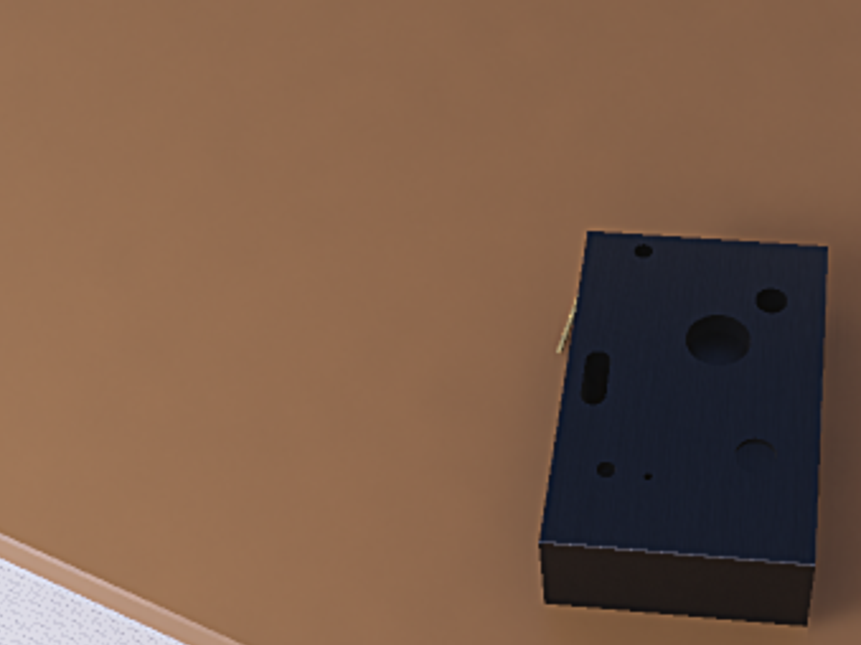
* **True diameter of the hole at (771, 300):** 1.7 centimetres
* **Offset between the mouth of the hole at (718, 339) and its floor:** 1.5 centimetres
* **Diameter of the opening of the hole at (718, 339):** 3.3 centimetres
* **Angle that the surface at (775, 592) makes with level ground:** 90°
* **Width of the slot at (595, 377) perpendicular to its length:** 1.3 centimetres
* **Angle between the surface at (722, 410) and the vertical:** 90°
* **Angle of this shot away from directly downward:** 40°
